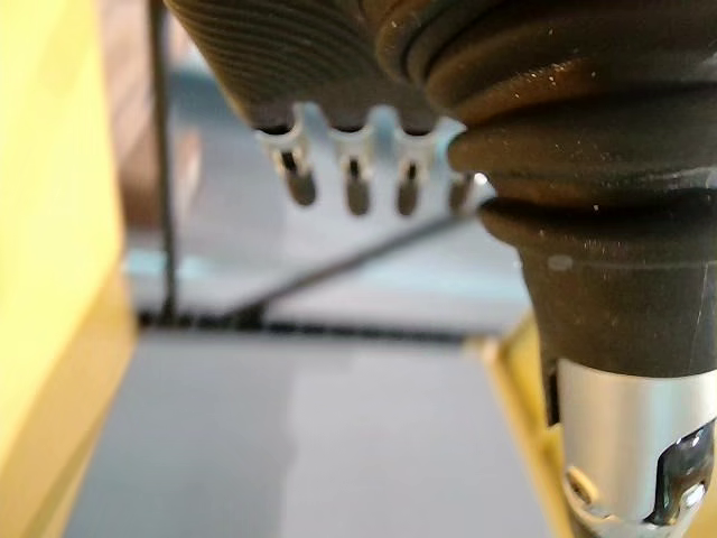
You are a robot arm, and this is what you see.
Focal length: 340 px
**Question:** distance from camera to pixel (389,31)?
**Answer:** 6.0 centimetres.

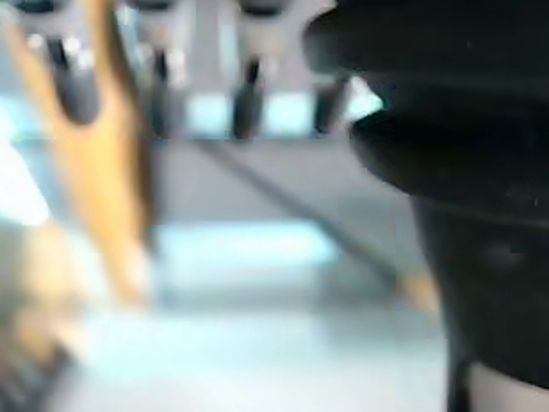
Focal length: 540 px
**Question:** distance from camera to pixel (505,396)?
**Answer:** 8.4 centimetres.

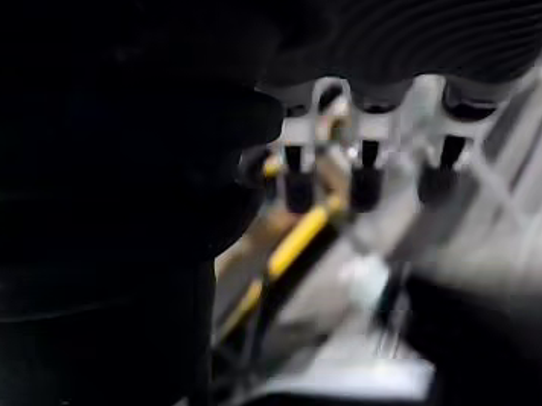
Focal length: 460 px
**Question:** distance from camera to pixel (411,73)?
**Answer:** 7.8 centimetres.

